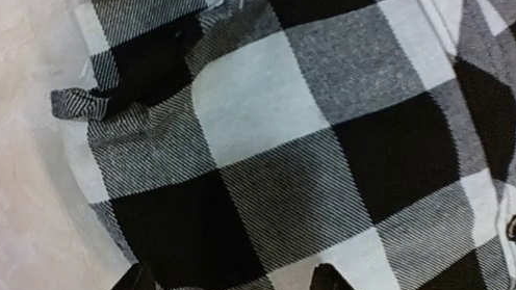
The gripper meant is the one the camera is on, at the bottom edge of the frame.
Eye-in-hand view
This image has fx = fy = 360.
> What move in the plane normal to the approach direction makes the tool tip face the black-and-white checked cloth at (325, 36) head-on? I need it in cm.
right 3.3 cm, then up 5.6 cm
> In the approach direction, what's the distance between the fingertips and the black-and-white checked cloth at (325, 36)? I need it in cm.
about 5.9 cm
